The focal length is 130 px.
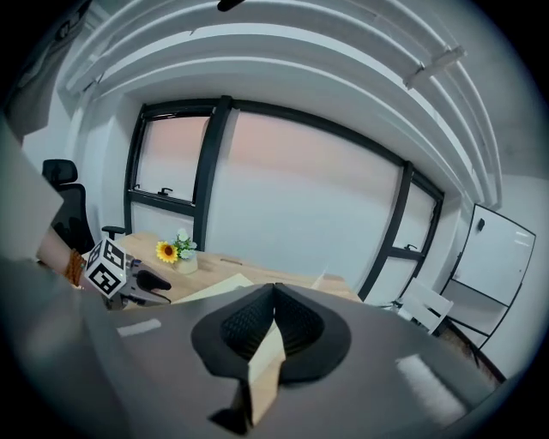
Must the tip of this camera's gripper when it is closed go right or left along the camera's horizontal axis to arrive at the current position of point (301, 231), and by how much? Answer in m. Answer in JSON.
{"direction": "right", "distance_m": 0.204}

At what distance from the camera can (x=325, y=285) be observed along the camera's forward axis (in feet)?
2.016

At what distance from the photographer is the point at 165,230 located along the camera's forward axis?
92.1 cm

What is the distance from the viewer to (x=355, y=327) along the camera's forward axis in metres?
0.045

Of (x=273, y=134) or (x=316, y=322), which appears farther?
(x=273, y=134)

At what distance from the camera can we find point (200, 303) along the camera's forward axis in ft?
0.223

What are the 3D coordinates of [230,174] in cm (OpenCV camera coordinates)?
(-33.7, -33.2, 88.2)

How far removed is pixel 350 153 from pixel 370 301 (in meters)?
1.620

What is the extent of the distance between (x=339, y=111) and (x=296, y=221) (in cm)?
83.0

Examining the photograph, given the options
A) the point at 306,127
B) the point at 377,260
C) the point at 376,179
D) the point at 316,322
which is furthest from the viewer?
the point at 377,260

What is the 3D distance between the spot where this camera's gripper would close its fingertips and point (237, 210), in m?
0.894

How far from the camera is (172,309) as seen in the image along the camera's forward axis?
0.054 meters

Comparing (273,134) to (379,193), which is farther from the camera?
(379,193)

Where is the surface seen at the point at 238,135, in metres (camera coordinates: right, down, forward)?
(-0.272, -0.616, 0.817)

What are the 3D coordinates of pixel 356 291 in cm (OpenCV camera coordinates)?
(88.0, 78.6, 118.0)

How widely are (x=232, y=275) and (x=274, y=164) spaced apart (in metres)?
0.757

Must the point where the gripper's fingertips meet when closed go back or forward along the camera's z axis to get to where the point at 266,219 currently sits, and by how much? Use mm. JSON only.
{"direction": "forward", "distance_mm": 860}

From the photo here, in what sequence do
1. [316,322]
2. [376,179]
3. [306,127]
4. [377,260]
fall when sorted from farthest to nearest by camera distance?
[377,260]
[376,179]
[306,127]
[316,322]

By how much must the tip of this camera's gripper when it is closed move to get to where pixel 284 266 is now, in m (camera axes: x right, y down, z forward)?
(0.074, 0.345, 0.957)

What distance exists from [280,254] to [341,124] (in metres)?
1.119

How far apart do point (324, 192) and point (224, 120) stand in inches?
35.34

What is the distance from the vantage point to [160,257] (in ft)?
1.290

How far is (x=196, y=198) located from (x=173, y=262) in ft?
1.750

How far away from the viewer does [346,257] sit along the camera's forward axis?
107.3 cm

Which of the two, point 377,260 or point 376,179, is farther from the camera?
point 377,260

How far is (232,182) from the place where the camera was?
2.939 feet

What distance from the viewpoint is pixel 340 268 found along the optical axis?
3.604 ft
